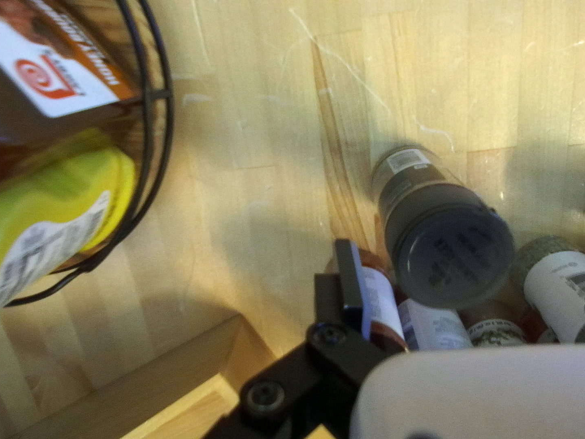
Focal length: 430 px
> How far does the spot at pixel <546, 111> lie from the point of view of this shot?
240 millimetres.
> what's the real distance the spot at pixel <546, 111> to the spot at pixel <85, 21>
250 millimetres.
> Could you check if the spot at pixel <410, 22> is closer to the camera than 380 millimetres?
Yes.
> What's the z-distance of the spot at pixel <399, 305> from the camera?
265 millimetres.
> Which has the larger depth value, the spot at pixel <202, 88> or the spot at pixel <439, 296>?
The spot at pixel <202, 88>.
> What's the straight distance from the spot at pixel <431, 281> over to the spot at pixel <439, 296>?
7 millimetres.
